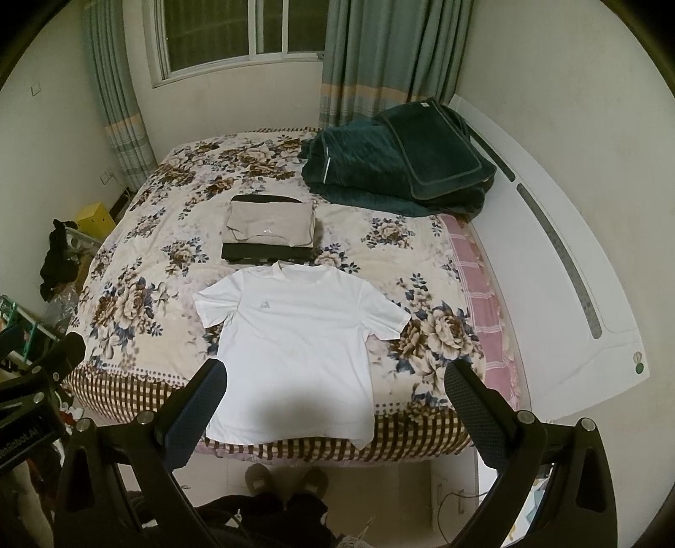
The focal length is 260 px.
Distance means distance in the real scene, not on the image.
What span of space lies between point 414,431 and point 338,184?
3.164ft

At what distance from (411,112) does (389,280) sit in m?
0.907

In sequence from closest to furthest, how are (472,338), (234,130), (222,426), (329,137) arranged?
(222,426)
(472,338)
(329,137)
(234,130)

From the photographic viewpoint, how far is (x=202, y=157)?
4.083 feet

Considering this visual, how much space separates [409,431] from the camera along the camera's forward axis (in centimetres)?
57.2

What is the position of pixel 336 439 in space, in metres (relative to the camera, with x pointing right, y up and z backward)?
(-0.005, -0.402, -0.558)

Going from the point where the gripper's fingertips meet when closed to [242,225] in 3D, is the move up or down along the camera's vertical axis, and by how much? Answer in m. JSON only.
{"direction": "up", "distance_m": 0.209}

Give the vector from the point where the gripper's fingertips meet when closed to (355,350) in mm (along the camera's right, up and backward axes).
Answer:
(48, -161, -571)

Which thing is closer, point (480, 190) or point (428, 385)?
point (428, 385)

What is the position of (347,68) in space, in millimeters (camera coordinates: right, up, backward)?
(64, 1353, -1227)

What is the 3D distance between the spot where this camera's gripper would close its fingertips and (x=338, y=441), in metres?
0.568

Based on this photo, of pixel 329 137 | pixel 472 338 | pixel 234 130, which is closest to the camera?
pixel 472 338

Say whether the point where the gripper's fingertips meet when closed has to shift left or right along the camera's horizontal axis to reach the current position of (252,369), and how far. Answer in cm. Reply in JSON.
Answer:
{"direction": "left", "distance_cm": 23.1}

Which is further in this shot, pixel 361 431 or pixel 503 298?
pixel 503 298

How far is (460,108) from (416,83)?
335 millimetres

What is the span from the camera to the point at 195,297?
2.465ft

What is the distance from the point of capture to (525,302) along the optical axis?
77.8cm

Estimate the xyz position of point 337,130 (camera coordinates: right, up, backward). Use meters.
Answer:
(-0.001, 0.703, -1.061)

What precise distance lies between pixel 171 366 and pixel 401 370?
67.1cm

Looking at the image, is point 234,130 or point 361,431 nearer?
point 361,431

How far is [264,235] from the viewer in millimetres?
776

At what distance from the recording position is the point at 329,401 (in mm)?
609

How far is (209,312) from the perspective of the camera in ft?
2.386

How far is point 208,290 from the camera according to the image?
0.771 metres

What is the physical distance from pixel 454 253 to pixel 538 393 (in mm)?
656

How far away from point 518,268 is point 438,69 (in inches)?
53.41

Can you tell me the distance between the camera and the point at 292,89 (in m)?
1.384
